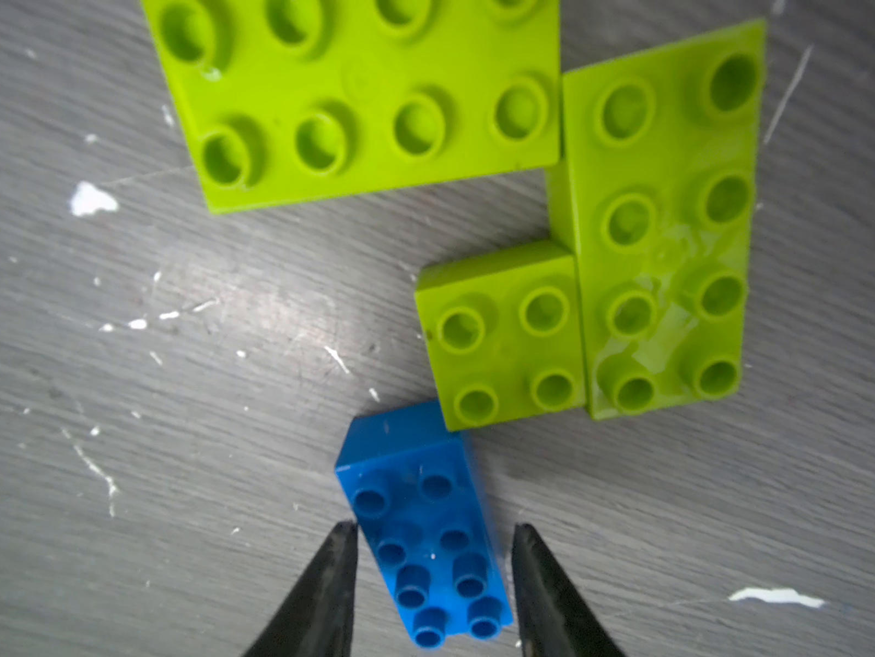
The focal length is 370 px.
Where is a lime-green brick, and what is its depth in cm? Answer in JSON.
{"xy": [331, 97], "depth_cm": 5.8}
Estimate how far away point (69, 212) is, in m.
0.084
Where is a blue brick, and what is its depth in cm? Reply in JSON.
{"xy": [408, 475], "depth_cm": 8.6}
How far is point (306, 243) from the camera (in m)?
0.086
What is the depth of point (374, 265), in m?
0.087
